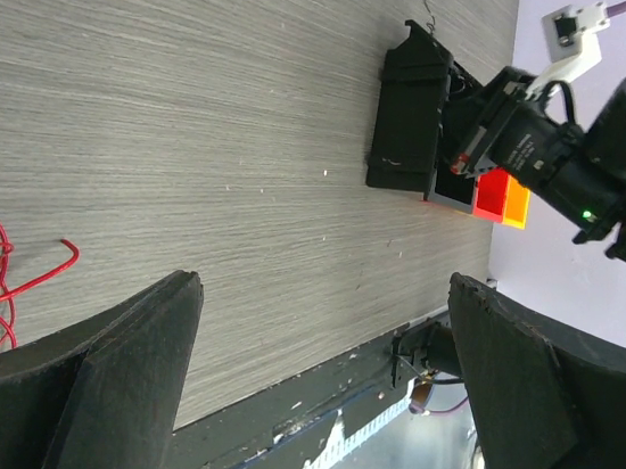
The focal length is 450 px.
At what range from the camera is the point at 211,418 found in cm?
35.1

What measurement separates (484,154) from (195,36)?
25.1cm

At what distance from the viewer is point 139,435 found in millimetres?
101

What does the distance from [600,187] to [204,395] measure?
347mm

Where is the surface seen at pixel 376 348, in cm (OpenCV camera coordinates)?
(7.6, 13.7, 53.8)

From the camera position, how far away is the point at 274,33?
34.0 cm

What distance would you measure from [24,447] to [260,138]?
0.982 feet

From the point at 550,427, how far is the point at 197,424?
31.3 cm

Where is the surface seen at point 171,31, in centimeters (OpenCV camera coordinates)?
(-8.8, -12.6, 27.5)

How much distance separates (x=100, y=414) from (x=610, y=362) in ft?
0.290

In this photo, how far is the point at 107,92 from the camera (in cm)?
25.3

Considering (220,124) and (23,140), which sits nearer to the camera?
(23,140)

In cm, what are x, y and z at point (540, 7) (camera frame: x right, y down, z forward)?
(41.3, -41.3, 77.6)

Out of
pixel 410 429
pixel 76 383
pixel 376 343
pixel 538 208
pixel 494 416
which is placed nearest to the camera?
pixel 76 383

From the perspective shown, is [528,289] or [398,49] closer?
[398,49]

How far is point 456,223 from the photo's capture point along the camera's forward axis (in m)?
0.680

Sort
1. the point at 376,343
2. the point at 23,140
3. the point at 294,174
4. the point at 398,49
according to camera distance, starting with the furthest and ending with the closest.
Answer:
the point at 376,343 → the point at 398,49 → the point at 294,174 → the point at 23,140

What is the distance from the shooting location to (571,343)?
0.265 feet

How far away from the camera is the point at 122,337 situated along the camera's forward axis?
0.302 feet

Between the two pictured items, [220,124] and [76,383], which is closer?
[76,383]

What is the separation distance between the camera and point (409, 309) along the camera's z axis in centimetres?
59.3

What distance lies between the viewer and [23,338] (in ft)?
0.789

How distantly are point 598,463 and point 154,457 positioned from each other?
0.310ft
